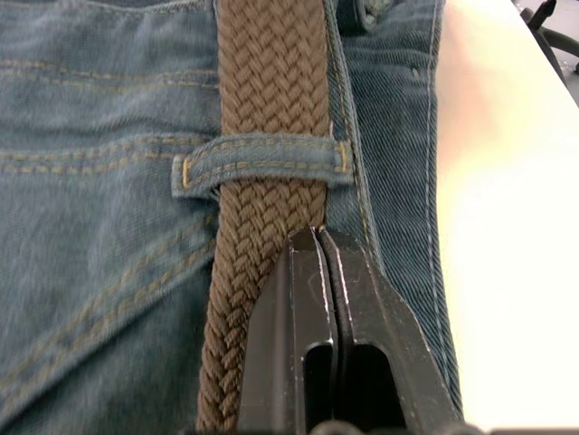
In this image, is the spot at pixel 353,48 over 7.1 centimetres away from the camera? Yes or no?
Answer:
yes
In terms of depth, which comes first from the camera: the spot at pixel 126,280 or the spot at pixel 442,185? Answer in a sentence.
Answer:
The spot at pixel 126,280 sits closer.
What's the 3D distance the spot at pixel 126,280 to the spot at pixel 548,380? Answer in a sentence.
Answer:
My estimate is 11.0 centimetres.
Measure the straight-line distance from the spot at pixel 180,229 to the spot at pixel 442,185. Tell me briefly.
Answer:
Around 8.2 centimetres.
Find the distance between the spot at pixel 353,48 and the spot at pixel 298,73. Answer in a sentence.
Answer:
That's roughly 5.0 centimetres.
the spot at pixel 548,380 further from lens than the spot at pixel 421,72
Yes or no?
Answer:
no
In this picture, how far from the camera is the spot at pixel 298,73? Tell me briefly.
Answer:
Looks like 9.9 centimetres.
Camera-to-spot at pixel 180,229 range? Answer in a sentence.
Answer:
It's about 9.6 centimetres away.
